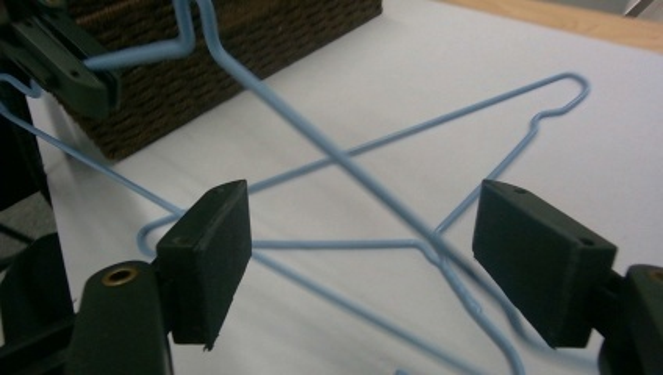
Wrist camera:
Is the surface at column 466, row 277 less than 15 inches from the camera?
Yes

Is the surface at column 224, row 205 less than 7 inches from the camera?
Yes

Is the surface at column 240, row 335 less than 10 inches from the camera?
Yes

Is the surface at column 305, row 41 less than 30 inches from the camera?
Yes

Is the surface at column 551, row 85 less than 20 inches from the camera?
Yes

